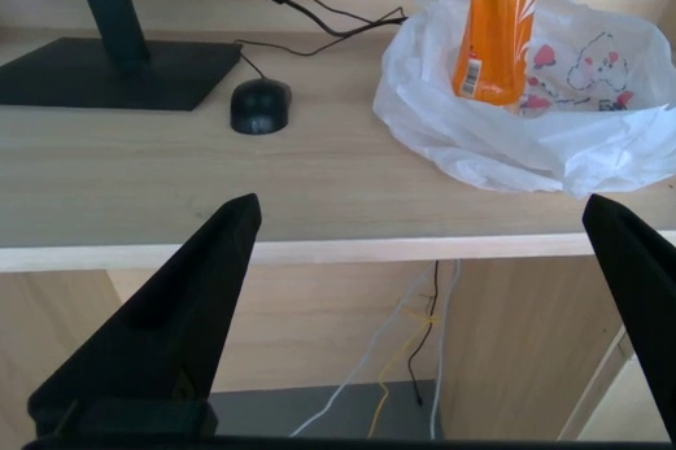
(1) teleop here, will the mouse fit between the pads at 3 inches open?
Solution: yes
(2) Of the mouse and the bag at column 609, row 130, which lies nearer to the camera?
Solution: the bag
